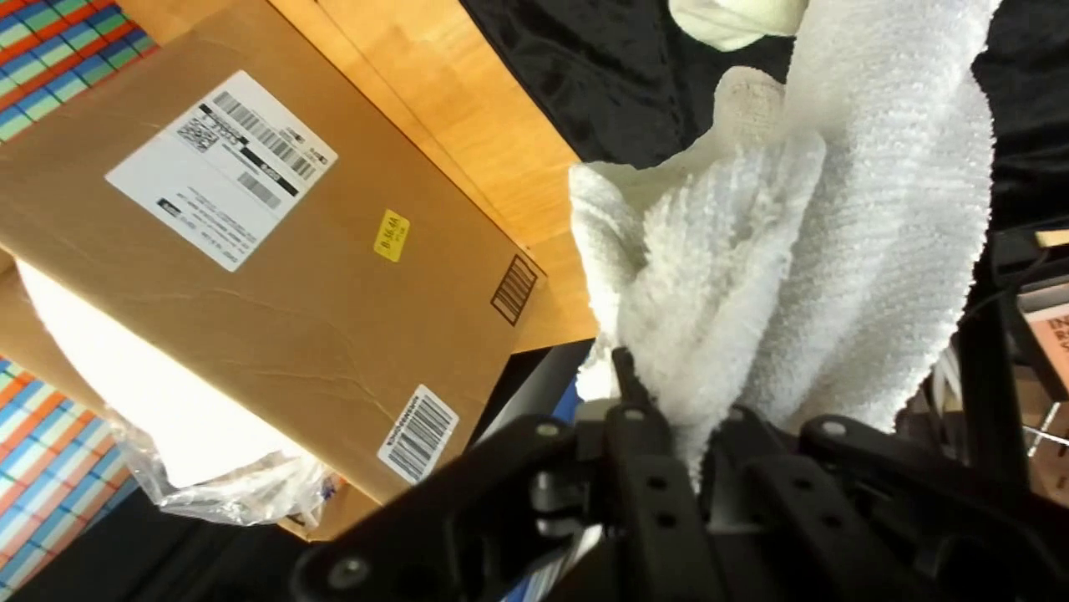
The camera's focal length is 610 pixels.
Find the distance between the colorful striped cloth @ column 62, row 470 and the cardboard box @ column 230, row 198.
Approximately 528 millimetres.
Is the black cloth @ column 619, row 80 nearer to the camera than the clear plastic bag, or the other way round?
The black cloth is closest.
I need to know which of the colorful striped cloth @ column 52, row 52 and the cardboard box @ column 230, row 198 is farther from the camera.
The colorful striped cloth is farther.
